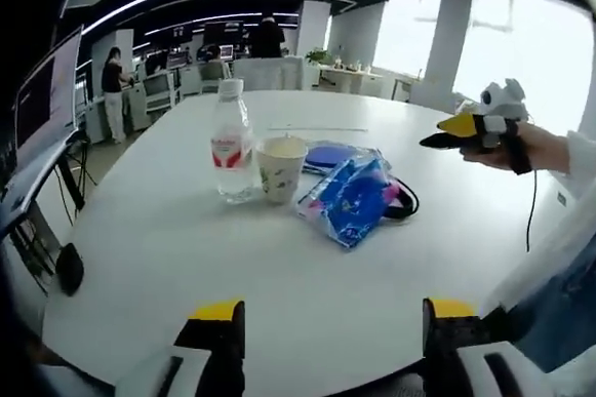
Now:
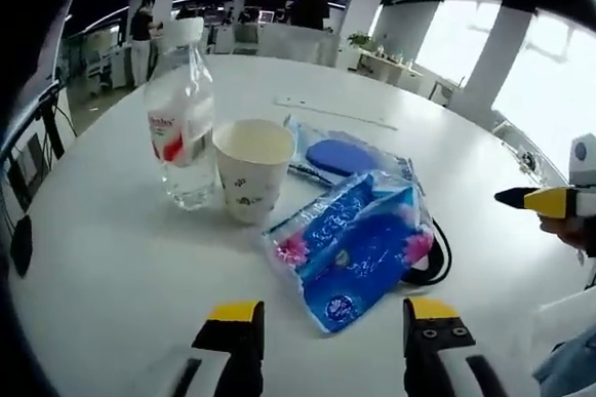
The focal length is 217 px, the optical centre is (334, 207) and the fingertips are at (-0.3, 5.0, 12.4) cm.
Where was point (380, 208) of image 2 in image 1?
[360, 174]
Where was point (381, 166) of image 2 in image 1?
[357, 154]
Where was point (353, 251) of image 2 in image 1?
[351, 200]
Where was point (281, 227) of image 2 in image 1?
[304, 198]
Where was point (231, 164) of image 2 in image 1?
[273, 161]
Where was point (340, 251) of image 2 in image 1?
[343, 201]
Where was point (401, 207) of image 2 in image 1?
[374, 171]
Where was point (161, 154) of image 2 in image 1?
[224, 163]
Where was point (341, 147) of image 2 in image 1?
[327, 149]
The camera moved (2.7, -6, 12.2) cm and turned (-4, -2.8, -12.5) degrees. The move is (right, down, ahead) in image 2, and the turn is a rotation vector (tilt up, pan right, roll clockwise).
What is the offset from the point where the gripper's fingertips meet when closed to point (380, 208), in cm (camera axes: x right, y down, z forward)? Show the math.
Match in image 1: (360, 174)
Lens distortion: small
Without the rotation = (360, 174) rotated by (4, 2.8, 12.5) degrees = (379, 166)
Shift in y = 166 - 208 = -42 px
Pixels from centre = 166 - 207 = -41 px
Depth = (focal length * move down - pixels from centre * move ahead) / shift = (217 * (-6) - (-41) * 12.2) / (-42) = (-1302 - (-500.2)) / (-42) = -801.8 / (-42) = 19.1 cm
Right of the camera = (x - centre x) * depth / focal length = (380 - 334) * 19.1 / 217 = 4.0 cm
Down from the camera = (y - centre y) * depth / focal length = (208 - 207) * 19.1 / 217 = 0.1 cm
Offset = (right, down, depth) - fingertips = (4.0, 0.1, 19.1) - (-0.3, 5.0, 12.4) = (4.3, -4.9, 6.7) cm
If I closed now, would that point be between the fingertips? no
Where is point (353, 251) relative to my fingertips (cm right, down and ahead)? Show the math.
Match in image 1: (351, 200)
Lens distortion: small
Without the rotation = (351, 200) rotated by (4, 2.8, 12.5) degrees = (365, 190)
Shift in y = 190 - 251 = -61 px
Pixels from centre = 190 - 207 = -17 px
Depth = (focal length * move down - pixels from centre * move ahead) / shift = (217 * (-6) - (-17) * 12.2) / (-61) = (-1302 - (-207.4)) / (-61) = -1094.6 / (-61) = 17.9 cm
Right of the camera = (x - centre x) * depth / focal length = (353 - 334) * 17.9 / 217 = 1.6 cm
Down from the camera = (y - centre y) * depth / focal length = (251 - 207) * 17.9 / 217 = 3.6 cm
Offset = (right, down, depth) - fingertips = (1.6, 3.6, 17.9) - (-0.3, 5.0, 12.4) = (1.9, -1.4, 5.5) cm
If I closed now, would that point be between the fingertips? no
